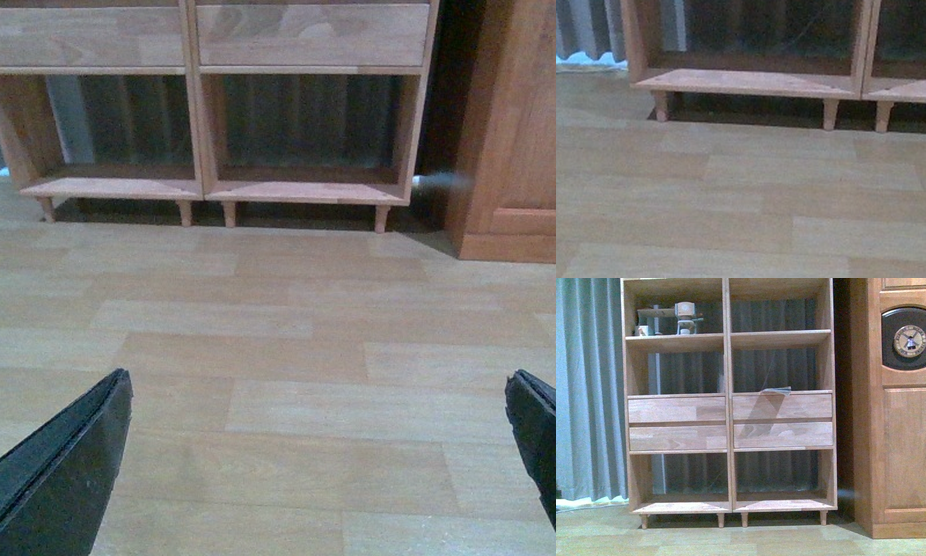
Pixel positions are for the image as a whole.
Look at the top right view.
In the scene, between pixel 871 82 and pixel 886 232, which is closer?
pixel 886 232

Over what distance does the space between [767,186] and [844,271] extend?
0.31 metres

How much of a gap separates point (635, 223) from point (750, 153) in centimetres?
37.5

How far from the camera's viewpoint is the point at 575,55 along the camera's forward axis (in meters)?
1.88

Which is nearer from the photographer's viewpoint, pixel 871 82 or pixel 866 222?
pixel 866 222

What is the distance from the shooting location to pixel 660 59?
163.2cm

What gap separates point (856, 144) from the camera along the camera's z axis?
52.96 inches

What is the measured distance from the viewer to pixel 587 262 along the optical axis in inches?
35.87

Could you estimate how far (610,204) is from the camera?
1082mm

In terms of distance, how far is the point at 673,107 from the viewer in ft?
5.06

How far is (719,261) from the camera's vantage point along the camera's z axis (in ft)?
3.01

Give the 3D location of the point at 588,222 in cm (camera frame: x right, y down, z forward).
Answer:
(-29.2, 16.0, 102.2)

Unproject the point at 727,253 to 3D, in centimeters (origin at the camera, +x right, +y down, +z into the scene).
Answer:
(-2.5, 20.3, 94.1)

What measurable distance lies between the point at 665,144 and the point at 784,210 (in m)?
0.41

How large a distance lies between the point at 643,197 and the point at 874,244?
0.47 meters

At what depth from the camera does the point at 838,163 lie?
1.26 m

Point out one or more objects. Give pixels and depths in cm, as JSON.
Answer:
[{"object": "wooden floor", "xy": [767, 209], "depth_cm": 107.0}]
